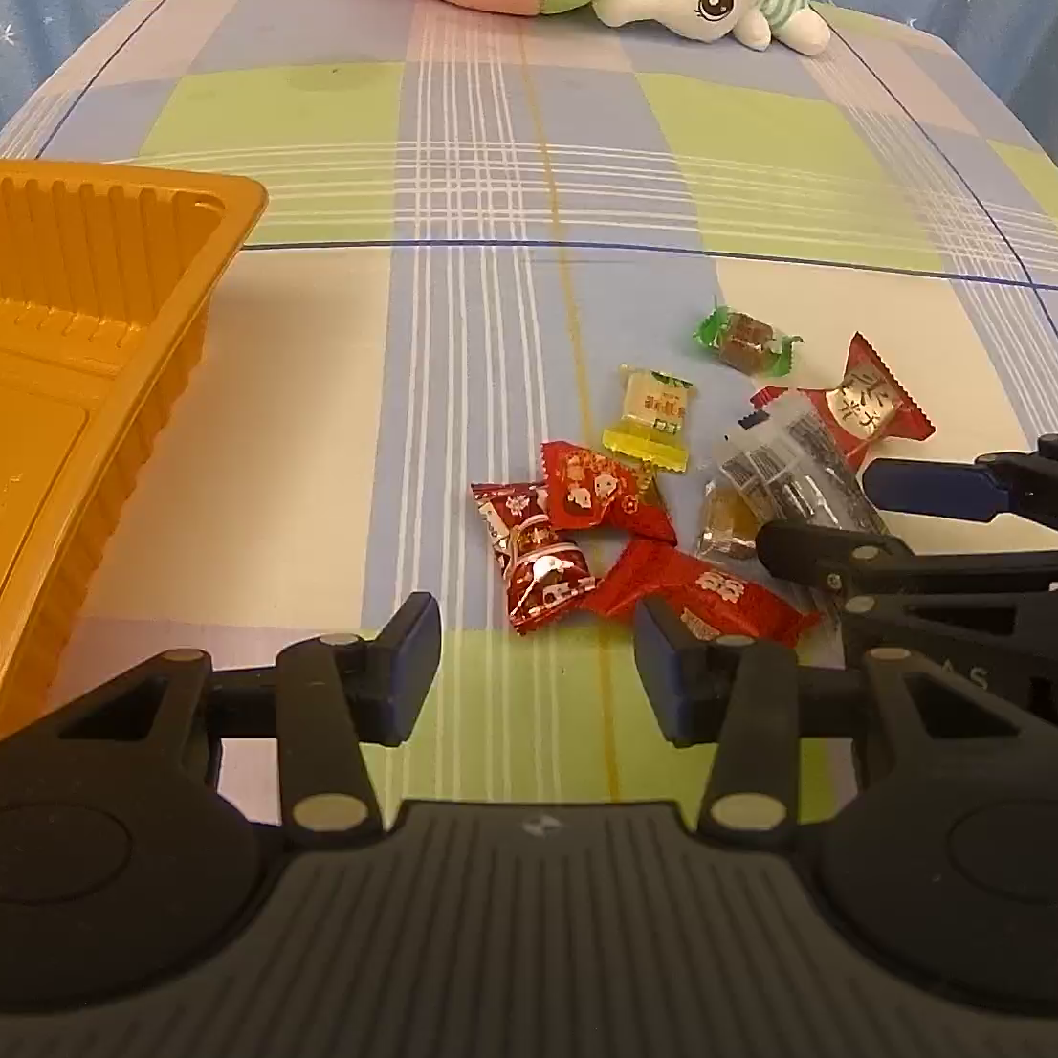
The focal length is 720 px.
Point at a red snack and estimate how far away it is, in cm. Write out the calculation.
Pixel: (545, 570)
Endpoints: (517, 483), (557, 616)
Size in pixels = √((557 − 517)² + (616 − 483)²) = 139 px
Physical size ≈ 4.5 cm
Depth = focal length × physical size / size in pixels = 720 × 4.5 / 139 = 23.3 cm
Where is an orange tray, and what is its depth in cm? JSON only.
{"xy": [3, 337], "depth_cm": 25.3}
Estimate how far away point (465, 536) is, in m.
0.234
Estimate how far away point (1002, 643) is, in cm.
11.3
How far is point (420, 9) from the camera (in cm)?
45.1
